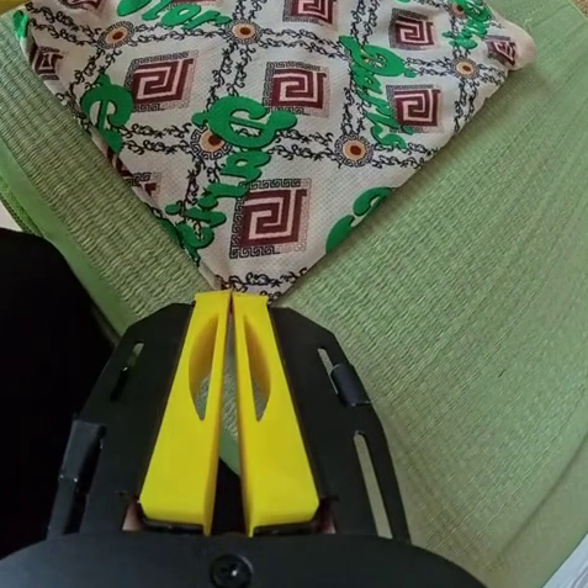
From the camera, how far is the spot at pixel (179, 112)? Around 236 mm.
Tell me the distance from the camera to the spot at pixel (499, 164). Around 327 mm.
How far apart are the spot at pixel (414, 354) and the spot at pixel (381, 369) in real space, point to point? Around 34 mm.
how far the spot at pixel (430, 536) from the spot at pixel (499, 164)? Around 386 mm.
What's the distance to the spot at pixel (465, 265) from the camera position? Around 309 mm.
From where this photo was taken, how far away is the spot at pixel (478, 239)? Around 314 mm.
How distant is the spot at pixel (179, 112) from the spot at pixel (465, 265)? Around 279 mm.
